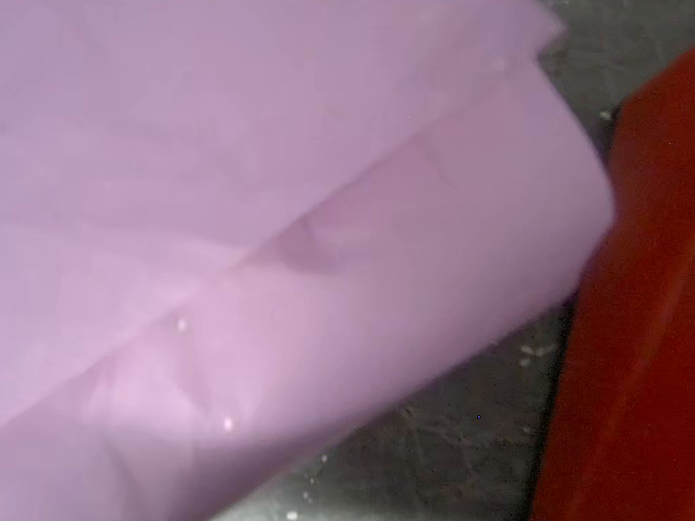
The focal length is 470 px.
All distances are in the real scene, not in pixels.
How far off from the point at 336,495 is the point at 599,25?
0.154 metres

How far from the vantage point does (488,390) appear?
137 millimetres

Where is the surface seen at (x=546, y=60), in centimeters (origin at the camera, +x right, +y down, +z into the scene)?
(6.0, -5.7, 14.9)

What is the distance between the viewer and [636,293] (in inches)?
4.26

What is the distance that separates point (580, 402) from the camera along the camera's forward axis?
0.386 ft

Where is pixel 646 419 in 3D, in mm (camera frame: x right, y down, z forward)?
(59, 30, 95)

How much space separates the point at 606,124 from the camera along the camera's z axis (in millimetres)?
146

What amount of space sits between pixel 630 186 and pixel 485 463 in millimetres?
80

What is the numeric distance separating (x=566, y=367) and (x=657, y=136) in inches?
2.27

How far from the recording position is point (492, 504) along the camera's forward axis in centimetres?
13.3

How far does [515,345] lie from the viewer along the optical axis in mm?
138

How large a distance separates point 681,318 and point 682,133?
0.128 feet

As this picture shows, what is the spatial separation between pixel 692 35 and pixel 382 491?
0.157m

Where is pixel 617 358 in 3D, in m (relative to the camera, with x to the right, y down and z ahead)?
(0.061, 0.021, 0.108)

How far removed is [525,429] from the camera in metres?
0.136

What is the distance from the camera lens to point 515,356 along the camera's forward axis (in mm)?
138

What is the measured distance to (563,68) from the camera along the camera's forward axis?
0.487 feet

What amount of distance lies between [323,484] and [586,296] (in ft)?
0.292
